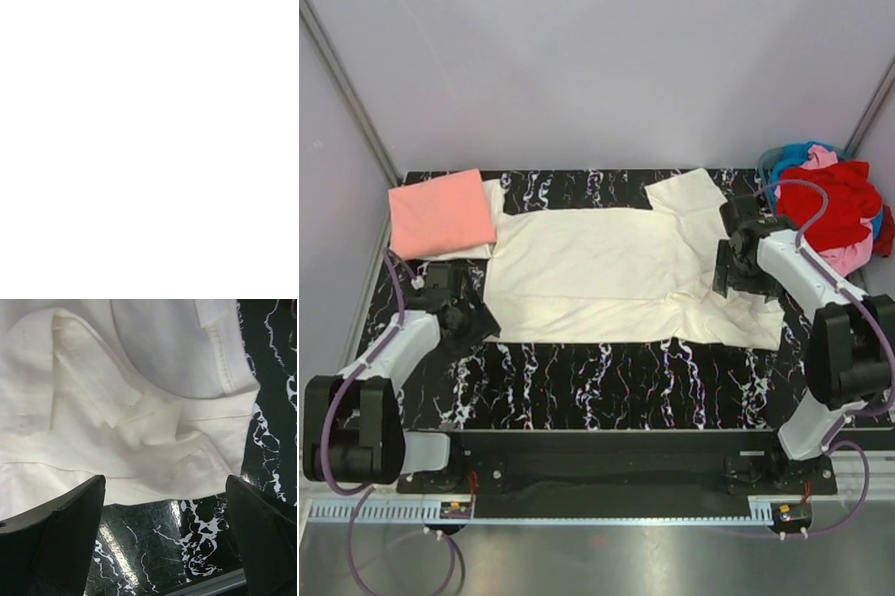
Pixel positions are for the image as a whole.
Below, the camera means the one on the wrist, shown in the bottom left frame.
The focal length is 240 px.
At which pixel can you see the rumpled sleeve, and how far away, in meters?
[171,436], 0.223 meters

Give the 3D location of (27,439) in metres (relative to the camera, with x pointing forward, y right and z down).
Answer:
(0.202, -0.097, -0.007)

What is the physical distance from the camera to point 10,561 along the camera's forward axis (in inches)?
2.48

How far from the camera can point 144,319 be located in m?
0.18

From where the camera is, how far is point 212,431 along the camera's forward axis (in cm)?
23.2

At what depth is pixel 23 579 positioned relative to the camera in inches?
2.73

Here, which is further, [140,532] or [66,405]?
[140,532]

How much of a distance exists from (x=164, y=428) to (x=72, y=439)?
0.261ft

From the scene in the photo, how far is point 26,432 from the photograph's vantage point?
0.647 ft

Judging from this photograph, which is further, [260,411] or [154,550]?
[154,550]

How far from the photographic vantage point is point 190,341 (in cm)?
19.5

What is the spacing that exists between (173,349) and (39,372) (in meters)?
0.10

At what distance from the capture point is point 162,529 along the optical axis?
28.6 cm

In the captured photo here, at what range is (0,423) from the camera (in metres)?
0.18

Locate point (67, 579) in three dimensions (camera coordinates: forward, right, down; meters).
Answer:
(0.096, -0.031, 0.051)

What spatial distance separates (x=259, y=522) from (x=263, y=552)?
1.1 centimetres

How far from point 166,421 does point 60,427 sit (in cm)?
8.9

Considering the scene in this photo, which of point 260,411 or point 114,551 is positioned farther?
point 114,551
